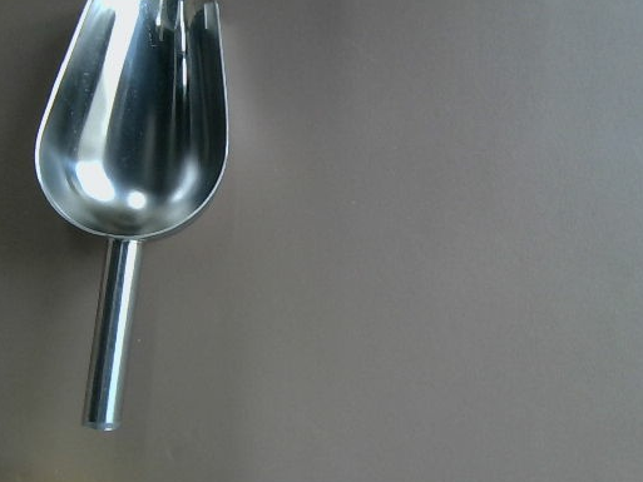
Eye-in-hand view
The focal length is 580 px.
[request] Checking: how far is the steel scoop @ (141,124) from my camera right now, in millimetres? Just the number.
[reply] 311
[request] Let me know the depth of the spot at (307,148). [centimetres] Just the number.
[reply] 33.5
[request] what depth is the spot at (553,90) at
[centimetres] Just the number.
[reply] 33.6
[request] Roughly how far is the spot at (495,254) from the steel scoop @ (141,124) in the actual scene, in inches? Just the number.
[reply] 8.3
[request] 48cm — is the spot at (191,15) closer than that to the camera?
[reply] Yep
